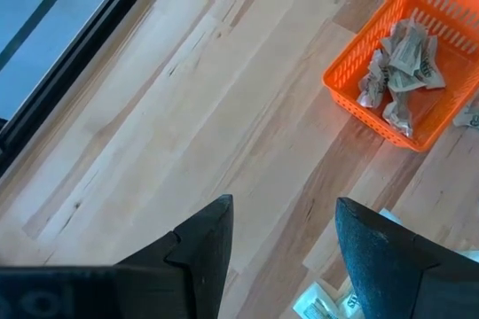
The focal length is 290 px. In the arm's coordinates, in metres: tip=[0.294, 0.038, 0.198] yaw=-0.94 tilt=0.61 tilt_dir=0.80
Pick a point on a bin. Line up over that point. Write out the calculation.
Bin: at (457, 71)
Where the gripper would land: (295, 226)
Offset right in the picture ~ 0.180 m
Offset up in the picture ~ 0.162 m
Picture right, in the arm's axes = (cos(yaw), sin(yaw)) = (cos(-0.94), sin(-0.94)) = (0.590, -0.808)
Picture up, in the arm's axes = (-sin(yaw), cos(yaw)) = (0.808, 0.590)
Move = offset right * picture right + offset up * picture up = 0.180 * (0.590, -0.808) + 0.162 * (0.808, 0.590) = (0.237, -0.050) m
Goal = tip + move = (0.294, 0.038) + (0.237, -0.050) = (0.531, -0.012) m
Distance to move = sqrt(0.237**2 + (-0.050)**2) = 0.242 m
Lined up before the move (within 0.02 m)? 0.242 >= 0.02, so no
